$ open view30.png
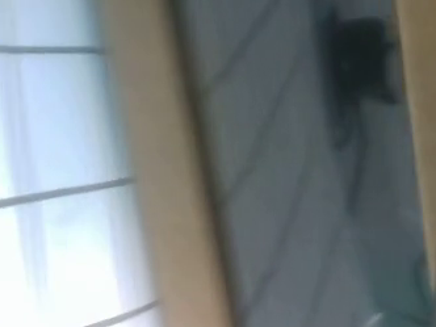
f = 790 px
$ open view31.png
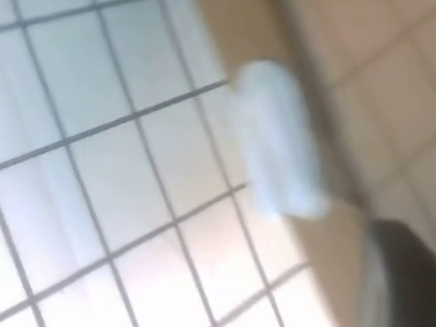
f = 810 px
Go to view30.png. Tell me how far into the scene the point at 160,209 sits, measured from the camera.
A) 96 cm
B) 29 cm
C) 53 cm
B
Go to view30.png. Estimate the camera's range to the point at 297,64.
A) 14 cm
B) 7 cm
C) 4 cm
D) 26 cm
D
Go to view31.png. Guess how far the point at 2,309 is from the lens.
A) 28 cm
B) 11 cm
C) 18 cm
A
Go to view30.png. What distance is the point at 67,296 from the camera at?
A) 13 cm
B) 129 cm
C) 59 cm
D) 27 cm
D
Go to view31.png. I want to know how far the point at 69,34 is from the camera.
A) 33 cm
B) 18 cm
A
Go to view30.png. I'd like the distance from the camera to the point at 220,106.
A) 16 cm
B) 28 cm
B
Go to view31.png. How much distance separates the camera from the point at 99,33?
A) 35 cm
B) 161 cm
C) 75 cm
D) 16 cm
A
